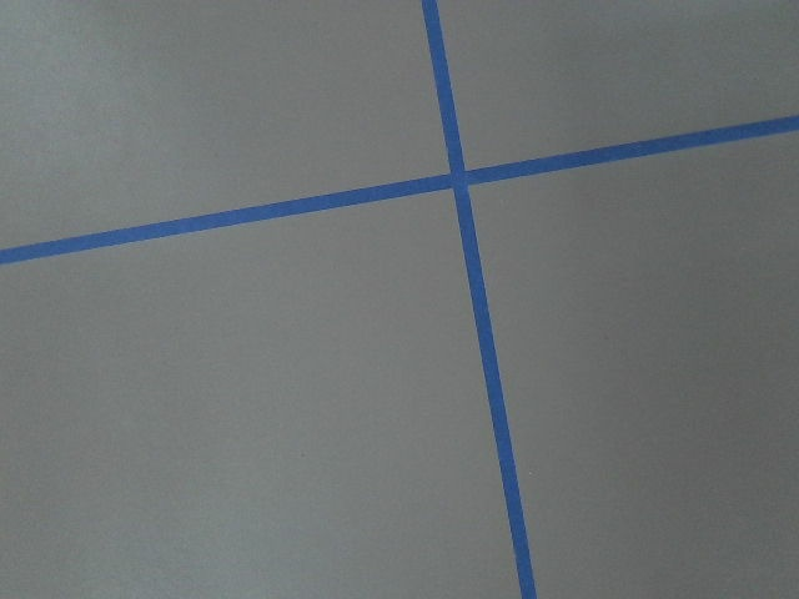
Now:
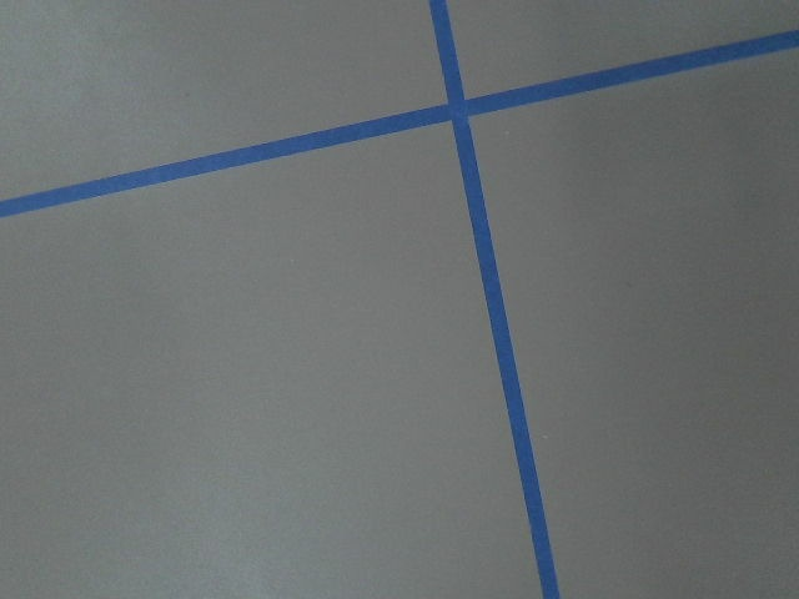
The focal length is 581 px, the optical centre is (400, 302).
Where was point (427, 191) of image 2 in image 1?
[429, 251]
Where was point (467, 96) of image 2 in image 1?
[468, 168]
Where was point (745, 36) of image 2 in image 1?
[714, 125]
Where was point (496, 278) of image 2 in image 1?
[489, 332]
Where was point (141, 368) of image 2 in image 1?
[155, 406]
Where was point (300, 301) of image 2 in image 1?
[308, 347]
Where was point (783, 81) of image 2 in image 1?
[746, 165]
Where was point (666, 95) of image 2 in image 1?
[643, 173]
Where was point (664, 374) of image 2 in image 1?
[640, 424]
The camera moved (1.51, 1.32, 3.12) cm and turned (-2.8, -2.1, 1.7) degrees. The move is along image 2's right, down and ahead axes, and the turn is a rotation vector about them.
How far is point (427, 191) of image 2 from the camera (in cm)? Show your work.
In image 1: (429, 251)
Lens distortion: small
Corrected for the turn = (429, 251) rotated by (2.8, 2.1, -1.7) degrees = (449, 221)
Shift in y = 221 - 191 = 30 px
Pixels from centre = 221 - 302 = -81 px
Depth = (focal length * move down - pixels from centre * move ahead) / shift = (581 * 1.32 - (-81) * 3.12) / 30 = (766.92 - (-252.72)) / 30 = 1019.64 / 30 = 34.0 cm
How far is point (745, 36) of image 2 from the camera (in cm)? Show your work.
In image 1: (714, 125)
Lens distortion: small
Corrected for the turn = (714, 125) rotated by (2.8, 2.1, -1.7) degrees = (742, 79)
Shift in y = 79 - 36 = 43 px
Pixels from centre = 79 - 302 = -223 px
Depth = (focal length * move down - pixels from centre * move ahead) / shift = (581 * 1.32 - (-223) * 3.12) / 43 = (766.92 - (-695.76)) / 43 = 1462.68 / 43 = 34.0 cm
